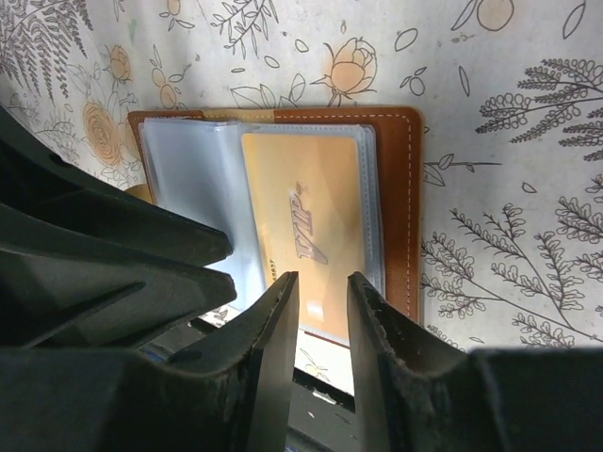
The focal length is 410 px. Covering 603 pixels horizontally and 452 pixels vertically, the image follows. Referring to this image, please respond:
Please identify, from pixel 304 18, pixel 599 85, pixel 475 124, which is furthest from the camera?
pixel 304 18

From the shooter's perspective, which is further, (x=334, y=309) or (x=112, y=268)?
(x=334, y=309)

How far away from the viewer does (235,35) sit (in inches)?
6.30

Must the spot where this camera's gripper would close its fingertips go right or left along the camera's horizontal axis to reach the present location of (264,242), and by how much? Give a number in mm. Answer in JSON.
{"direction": "left", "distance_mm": 24}

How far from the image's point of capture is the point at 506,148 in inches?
4.47

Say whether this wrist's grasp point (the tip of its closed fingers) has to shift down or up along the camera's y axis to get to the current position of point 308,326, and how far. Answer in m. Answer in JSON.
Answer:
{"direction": "down", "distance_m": 0.025}

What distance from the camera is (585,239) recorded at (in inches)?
4.28

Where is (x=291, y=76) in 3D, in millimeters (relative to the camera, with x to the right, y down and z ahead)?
(-3, -55, 151)

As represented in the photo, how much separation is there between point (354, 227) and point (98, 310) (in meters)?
0.098

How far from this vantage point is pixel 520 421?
0.029 meters

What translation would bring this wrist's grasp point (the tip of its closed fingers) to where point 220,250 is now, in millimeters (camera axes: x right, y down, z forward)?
(-45, -9, 45)

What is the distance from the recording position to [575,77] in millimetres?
97

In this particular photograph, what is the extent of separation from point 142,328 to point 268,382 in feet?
0.336

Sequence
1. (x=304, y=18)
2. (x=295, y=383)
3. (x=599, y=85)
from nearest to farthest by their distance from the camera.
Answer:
(x=599, y=85), (x=304, y=18), (x=295, y=383)

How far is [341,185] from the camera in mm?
143

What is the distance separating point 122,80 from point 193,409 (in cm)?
21.4

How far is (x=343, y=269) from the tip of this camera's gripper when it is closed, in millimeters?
12

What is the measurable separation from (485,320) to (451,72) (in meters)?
0.084

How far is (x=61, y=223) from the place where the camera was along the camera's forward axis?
0.173m

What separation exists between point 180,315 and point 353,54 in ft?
0.386

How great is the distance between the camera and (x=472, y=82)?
4.43 inches

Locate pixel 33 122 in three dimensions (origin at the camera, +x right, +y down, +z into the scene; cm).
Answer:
(-19.9, -7.7, 31.3)

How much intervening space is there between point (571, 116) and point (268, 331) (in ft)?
0.304

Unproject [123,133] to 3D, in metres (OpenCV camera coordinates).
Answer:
(-0.101, -0.053, 0.239)

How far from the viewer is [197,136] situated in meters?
0.181

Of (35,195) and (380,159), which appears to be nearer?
(380,159)
